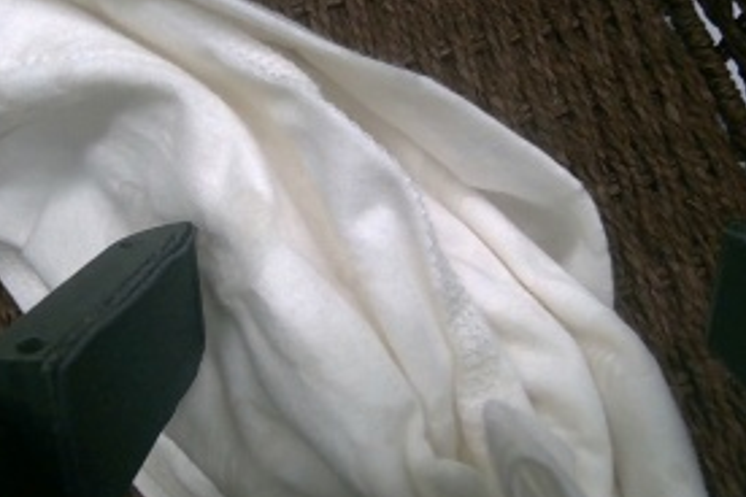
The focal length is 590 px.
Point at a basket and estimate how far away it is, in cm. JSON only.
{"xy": [577, 39], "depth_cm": 16.8}
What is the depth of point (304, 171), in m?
0.085
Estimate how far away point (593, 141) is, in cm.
15.6
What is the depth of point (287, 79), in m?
0.082
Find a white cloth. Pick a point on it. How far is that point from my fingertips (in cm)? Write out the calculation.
Where the fingertips would meet: pixel (447, 246), depth ≈ 11.2 cm
White cloth: pixel (360, 241), depth ≈ 8.3 cm
Forward = object depth - fingertip depth = 8.3 - 11.2 = -2.9 cm
Right of the fingertips ≈ -1.5 cm
Down from the fingertips ≈ -0.2 cm
Total distance = √(forward² + right² + down²) = √((-2.9)² + (-1.5)² + (-0.2)²) = 3.3 cm
